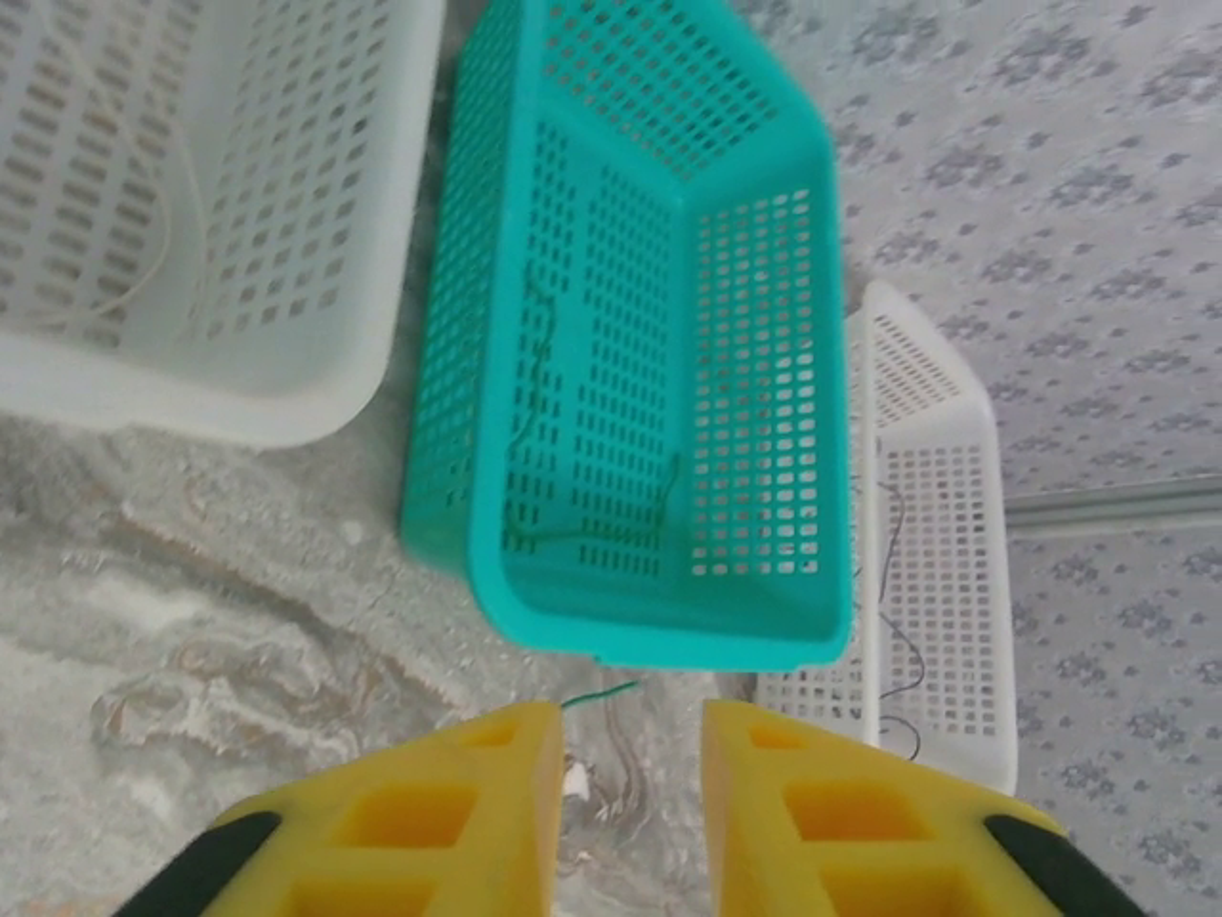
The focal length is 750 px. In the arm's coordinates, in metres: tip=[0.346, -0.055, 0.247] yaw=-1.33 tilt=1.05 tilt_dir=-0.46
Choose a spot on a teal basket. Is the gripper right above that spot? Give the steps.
Teal basket: pixel (764, 268)
Where the gripper would land: (104, 697)
Gap right in the picture ≈ 0.311 m
Gap up in the picture ≈ 0.261 m
Picture right, in the arm's axes = (cos(yaw), sin(yaw)) = (cos(-1.33), sin(-1.33)) = (0.238, -0.971)
Picture up, in the arm's axes = (-sin(yaw), cos(yaw)) = (0.971, 0.238)
Move = gap right × picture right + gap up × picture up = 0.311 × (0.238, -0.971) + 0.261 × (0.971, 0.238) = (0.327, -0.240) m
New position = tip + move = (0.346, -0.055) + (0.327, -0.240) = (0.673, -0.295) m
Length of the move = √(0.327² + (-0.240)²) = 0.406 m
Lined up (within 0.02 m)? 0.406 ≥ 0.02, so no
